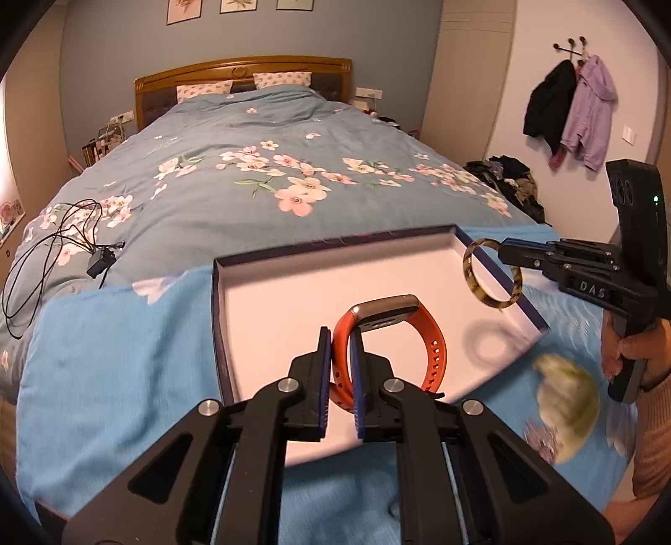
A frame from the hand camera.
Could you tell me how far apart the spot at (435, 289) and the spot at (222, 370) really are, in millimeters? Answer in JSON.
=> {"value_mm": 223}
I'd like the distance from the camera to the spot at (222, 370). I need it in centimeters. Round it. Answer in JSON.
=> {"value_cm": 15}
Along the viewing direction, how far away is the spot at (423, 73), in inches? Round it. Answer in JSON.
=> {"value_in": 73}
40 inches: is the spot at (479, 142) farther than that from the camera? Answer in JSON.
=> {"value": true}
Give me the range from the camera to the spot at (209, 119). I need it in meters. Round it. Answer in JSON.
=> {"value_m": 1.03}
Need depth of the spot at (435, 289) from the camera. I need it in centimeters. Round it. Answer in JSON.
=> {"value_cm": 27}
